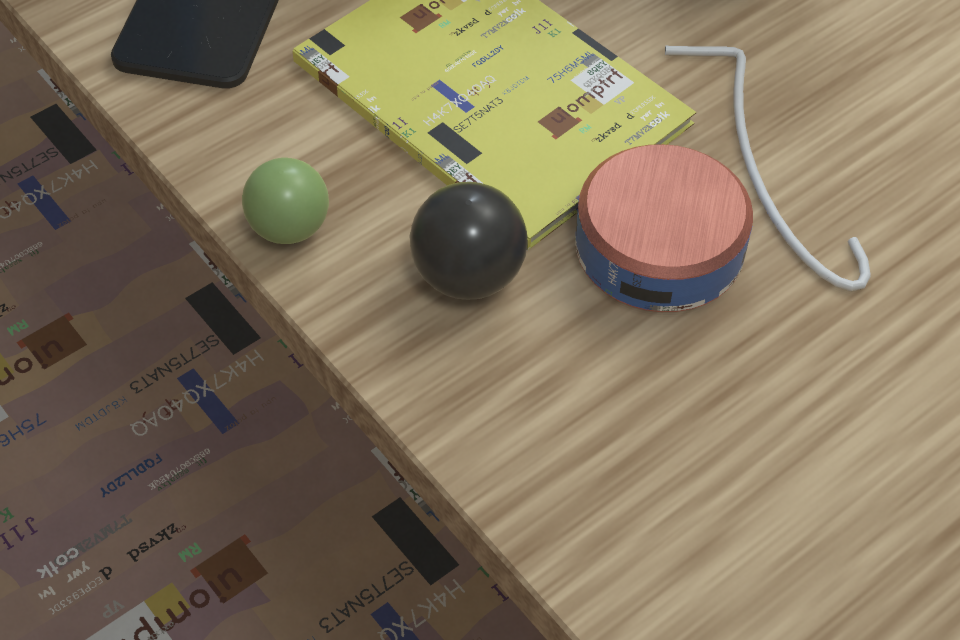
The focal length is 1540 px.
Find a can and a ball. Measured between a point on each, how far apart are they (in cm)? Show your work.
Can: pixel (663, 227), depth ≈ 73.8 cm
Ball: pixel (468, 240), depth ≈ 71.2 cm
Gap in the image plane ≈ 9.4 cm
Depth gap = 73.8 − 71.2 = 2.6 cm
Total distance = √(gap in the image plane² + depth gap²) = √(9.4² + 2.6²) = 9.8 cm
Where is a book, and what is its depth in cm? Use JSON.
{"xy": [493, 95], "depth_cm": 82.3}
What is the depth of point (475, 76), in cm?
83.1
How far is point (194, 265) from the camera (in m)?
1.69
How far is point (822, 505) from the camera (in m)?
0.69
